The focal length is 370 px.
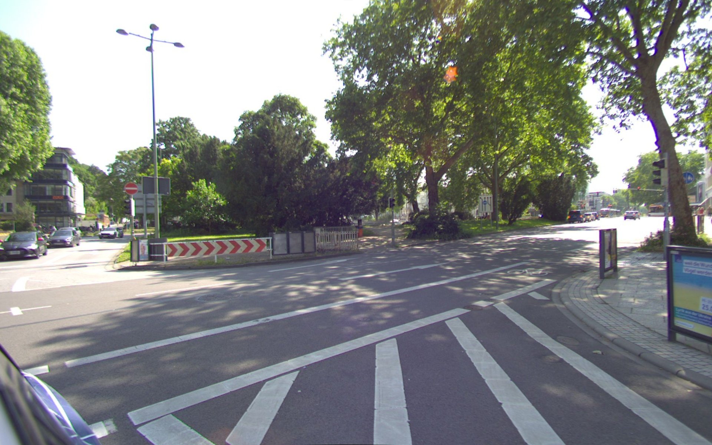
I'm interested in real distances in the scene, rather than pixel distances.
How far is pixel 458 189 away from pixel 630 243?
49159 millimetres

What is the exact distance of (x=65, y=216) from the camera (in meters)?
79.8

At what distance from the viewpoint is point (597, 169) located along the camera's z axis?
4154cm

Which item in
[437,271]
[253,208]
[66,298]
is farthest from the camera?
[253,208]

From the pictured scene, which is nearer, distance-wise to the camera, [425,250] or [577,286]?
[577,286]

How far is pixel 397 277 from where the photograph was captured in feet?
31.0

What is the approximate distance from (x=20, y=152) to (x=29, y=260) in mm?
40571

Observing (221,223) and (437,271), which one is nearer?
(437,271)

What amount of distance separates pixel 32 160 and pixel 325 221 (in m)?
51.6

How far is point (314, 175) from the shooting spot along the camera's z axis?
29.1 m

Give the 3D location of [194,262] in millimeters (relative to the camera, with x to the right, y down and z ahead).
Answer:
(-6309, 1633, 14987)

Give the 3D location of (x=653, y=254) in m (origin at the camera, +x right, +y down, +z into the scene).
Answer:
(10.57, 1.12, 12.90)

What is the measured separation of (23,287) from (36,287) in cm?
48

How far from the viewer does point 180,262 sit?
15.4 m

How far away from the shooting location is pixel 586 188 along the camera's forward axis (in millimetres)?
65363

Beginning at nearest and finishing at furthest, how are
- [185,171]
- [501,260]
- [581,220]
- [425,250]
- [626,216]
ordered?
[501,260] < [425,250] < [185,171] < [581,220] < [626,216]

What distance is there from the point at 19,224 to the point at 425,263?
8263 cm

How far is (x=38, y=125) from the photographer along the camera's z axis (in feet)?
183

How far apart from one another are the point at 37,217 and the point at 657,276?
99.8 metres

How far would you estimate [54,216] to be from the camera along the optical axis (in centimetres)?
7872

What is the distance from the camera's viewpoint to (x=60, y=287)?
979 centimetres

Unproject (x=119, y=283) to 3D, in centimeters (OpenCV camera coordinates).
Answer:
(-625, 164, 1002)
